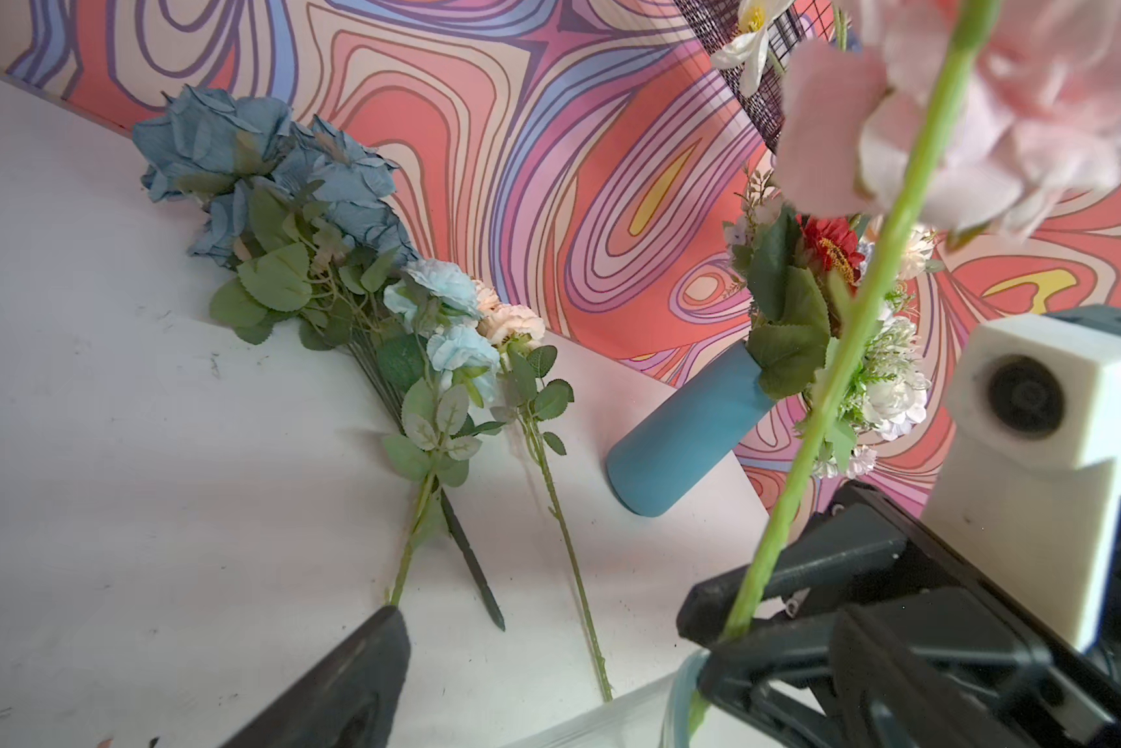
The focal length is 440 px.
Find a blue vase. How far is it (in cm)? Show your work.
Location: (677, 444)
Endpoints: (617, 498), (759, 372)
Apparent span = sqrt((759 - 617)**2 + (498 - 372)**2) = 190 px
Physical span ~ 20.7 cm
Depth = focal length * physical span / apparent span = 440 * 20.7 / 190 = 47.9 cm
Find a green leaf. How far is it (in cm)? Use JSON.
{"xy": [234, 311], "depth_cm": 28.8}
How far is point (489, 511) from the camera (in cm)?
37.4
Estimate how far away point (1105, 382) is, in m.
0.099
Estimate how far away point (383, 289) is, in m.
0.377
